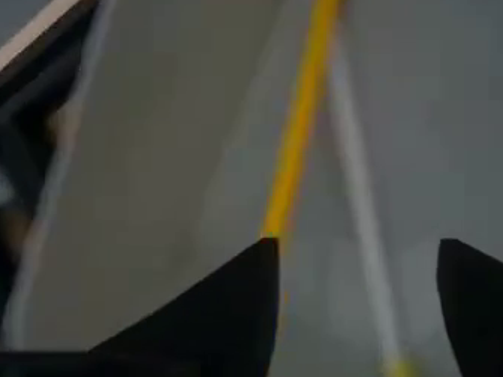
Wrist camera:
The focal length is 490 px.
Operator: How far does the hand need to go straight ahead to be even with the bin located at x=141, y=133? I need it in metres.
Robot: ~0.060 m
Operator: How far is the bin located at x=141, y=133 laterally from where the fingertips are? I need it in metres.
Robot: 0.071 m to the left
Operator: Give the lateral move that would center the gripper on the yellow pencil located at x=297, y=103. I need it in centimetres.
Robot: 2.1 cm to the left
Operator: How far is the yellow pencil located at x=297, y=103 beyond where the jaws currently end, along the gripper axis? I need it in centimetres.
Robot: ~8.9 cm
